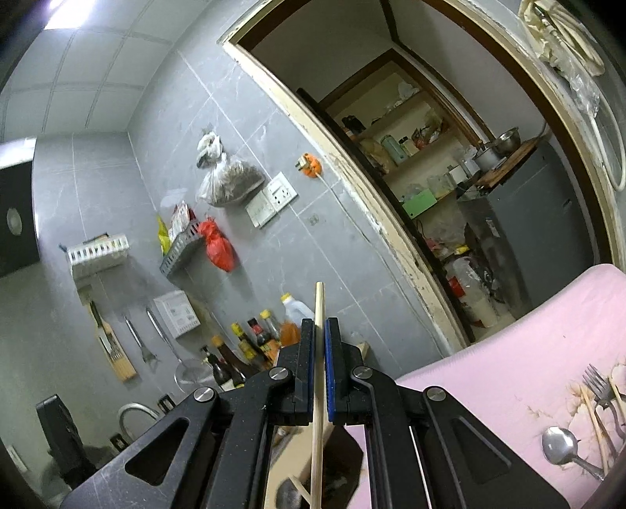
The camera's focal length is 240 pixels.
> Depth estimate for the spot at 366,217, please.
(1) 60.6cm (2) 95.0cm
1
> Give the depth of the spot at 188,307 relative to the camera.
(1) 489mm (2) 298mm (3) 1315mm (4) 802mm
4
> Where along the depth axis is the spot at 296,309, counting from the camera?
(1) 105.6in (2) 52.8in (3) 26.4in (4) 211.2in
3
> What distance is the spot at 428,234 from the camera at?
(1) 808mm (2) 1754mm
2
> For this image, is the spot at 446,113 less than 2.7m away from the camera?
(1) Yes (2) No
1
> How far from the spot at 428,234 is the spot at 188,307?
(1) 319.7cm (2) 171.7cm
2
